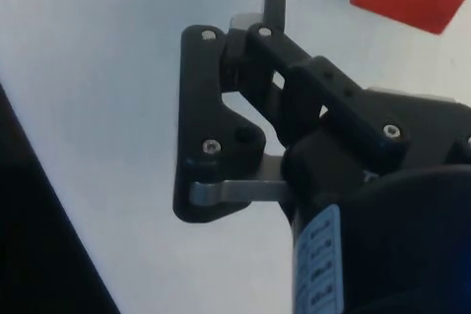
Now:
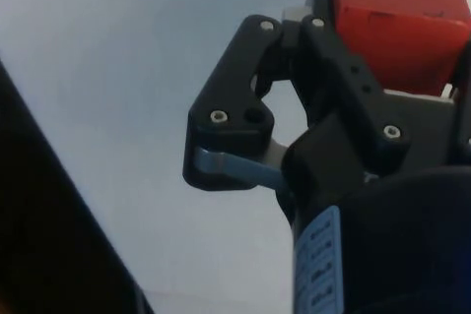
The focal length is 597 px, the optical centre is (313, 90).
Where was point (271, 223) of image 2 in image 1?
[272, 266]
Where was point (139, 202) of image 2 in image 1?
[139, 245]
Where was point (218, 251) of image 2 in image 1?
[216, 295]
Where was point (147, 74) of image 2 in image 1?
[157, 117]
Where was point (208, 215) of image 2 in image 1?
[208, 257]
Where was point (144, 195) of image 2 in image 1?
[144, 238]
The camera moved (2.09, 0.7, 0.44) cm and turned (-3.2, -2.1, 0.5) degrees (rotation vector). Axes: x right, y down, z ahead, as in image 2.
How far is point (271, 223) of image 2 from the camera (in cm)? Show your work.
In image 1: (272, 266)
Lens distortion: small
With the camera's turn undone = (272, 266) rotated by (3.2, 2.1, -0.5) degrees = (296, 230)
Disparity in x = 296 - 271 = 25 px
Pixels from centre = 296 - 313 = -17 px
Depth = (focal length * move right - pixels from centre * move ahead) / disparity = (597 * 2.09 - (-17) * 0.44) / 25 = (1247.73 - (-7.48)) / 25 = 1255.21 / 25 = 50.2 cm
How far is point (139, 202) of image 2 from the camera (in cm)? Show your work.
In image 1: (139, 245)
Lens distortion: small
With the camera's turn undone = (139, 245) rotated by (3.2, 2.1, -0.5) degrees = (166, 210)
Disparity in x = 166 - 139 = 27 px
Pixels from centre = 166 - 313 = -147 px
Depth = (focal length * move right - pixels from centre * move ahead) / disparity = (597 * 2.09 - (-147) * 0.44) / 27 = (1247.73 - (-64.68)) / 27 = 1312.41 / 27 = 48.6 cm
